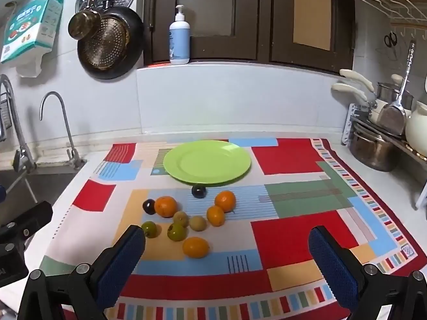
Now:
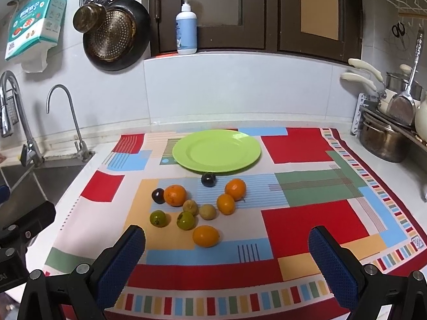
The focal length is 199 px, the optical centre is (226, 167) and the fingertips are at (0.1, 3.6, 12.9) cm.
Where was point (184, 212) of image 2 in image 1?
[175, 223]
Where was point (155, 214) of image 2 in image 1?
[146, 225]
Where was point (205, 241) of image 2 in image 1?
[195, 252]
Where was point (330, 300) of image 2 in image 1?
[320, 309]
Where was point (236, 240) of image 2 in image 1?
[226, 251]
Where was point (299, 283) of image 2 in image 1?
[289, 293]
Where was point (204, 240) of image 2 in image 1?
[194, 251]
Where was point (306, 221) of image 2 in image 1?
[295, 231]
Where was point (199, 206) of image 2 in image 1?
[190, 218]
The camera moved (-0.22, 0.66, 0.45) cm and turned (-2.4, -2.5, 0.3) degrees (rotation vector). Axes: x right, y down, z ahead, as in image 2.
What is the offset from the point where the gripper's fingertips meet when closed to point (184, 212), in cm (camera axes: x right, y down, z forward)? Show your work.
Match in image 1: (175, 223)
Lens distortion: small
Without the rotation = (175, 223) rotated by (2.4, 2.5, -0.3) degrees = (185, 214)
Disparity in y = 214 − 212 = 2 px, too small to triangulate
Estimated depth ≈ 30.4 cm
Right of the camera ≈ -6.6 cm
Down from the camera ≈ 7.1 cm
From the fingertips = (right, down, depth) − fingertips = (-6.6, 7.1, 30.4) − (0.1, 3.6, 12.9) = (-6.7, 3.5, 17.5) cm
Between the fingers? no
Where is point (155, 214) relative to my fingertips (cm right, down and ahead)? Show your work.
Match in image 1: (146, 225)
Lens distortion: too large to triangulate
Estimated depth ≈ 30.2 cm
Right of the camera ≈ -11.5 cm
Down from the camera ≈ 7.6 cm
From the fingertips = (right, down, depth) − fingertips = (-11.5, 7.6, 30.2) − (0.1, 3.6, 12.9) = (-11.6, 4.0, 17.3) cm
Between the fingers? no
